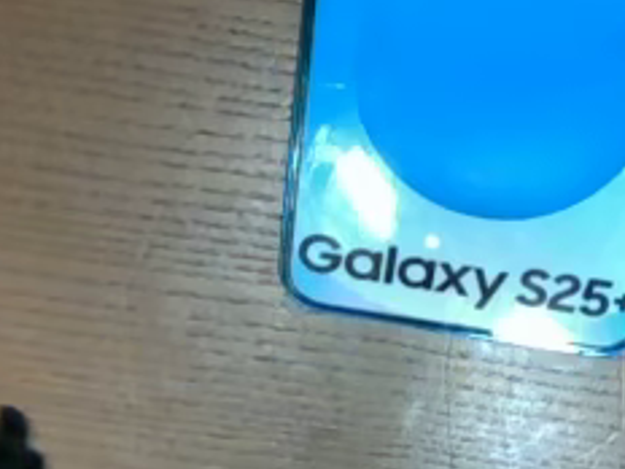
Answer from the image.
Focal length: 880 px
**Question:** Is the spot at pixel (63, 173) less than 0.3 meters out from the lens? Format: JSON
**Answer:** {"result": true}

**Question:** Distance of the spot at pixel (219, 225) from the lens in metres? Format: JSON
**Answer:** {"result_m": 0.186}

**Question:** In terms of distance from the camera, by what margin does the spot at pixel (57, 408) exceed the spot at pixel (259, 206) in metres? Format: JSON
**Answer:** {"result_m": 0.033}

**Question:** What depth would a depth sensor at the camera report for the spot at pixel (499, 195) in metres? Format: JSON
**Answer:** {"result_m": 0.163}

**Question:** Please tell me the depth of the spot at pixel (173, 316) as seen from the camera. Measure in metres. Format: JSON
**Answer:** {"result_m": 0.198}

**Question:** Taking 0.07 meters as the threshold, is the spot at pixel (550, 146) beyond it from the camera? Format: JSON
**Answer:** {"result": true}

